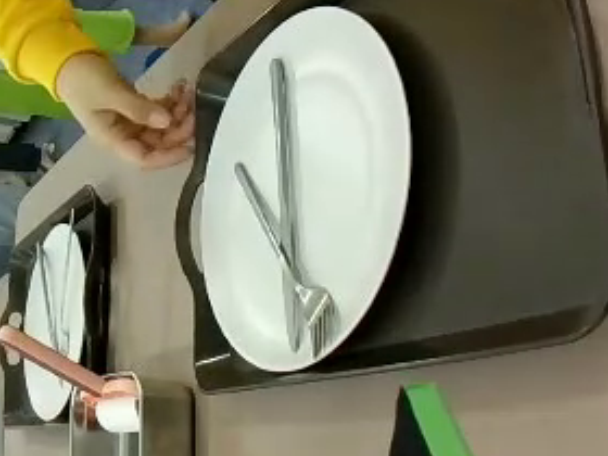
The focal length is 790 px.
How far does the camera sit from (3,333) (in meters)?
0.653

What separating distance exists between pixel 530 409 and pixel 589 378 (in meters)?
0.040

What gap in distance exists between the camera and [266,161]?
609 millimetres

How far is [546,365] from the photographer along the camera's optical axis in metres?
0.384

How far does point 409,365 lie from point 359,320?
0.141 feet

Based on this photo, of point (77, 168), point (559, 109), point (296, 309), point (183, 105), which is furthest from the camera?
point (77, 168)

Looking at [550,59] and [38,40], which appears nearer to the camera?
[550,59]

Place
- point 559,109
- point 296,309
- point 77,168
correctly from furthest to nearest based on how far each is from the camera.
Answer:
1. point 77,168
2. point 296,309
3. point 559,109

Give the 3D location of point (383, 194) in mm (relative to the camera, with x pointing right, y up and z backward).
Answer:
(49, 20, -486)

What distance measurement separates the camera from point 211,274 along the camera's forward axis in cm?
64.0

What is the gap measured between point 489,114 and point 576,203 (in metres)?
0.083

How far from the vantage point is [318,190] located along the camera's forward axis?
0.556 metres

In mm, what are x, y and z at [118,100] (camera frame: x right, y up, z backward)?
(-161, 112, -672)

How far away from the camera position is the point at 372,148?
0.503 meters

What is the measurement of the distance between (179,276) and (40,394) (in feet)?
1.261

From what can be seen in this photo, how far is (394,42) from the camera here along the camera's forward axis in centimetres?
51.0

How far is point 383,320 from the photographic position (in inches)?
19.26

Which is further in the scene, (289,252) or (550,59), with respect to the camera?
(289,252)

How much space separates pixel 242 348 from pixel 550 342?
0.904ft

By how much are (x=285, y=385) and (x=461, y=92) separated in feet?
0.803

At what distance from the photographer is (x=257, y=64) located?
62.1cm

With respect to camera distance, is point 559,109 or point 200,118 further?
point 200,118

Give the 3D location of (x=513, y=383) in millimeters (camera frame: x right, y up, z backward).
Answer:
(111, -81, -400)
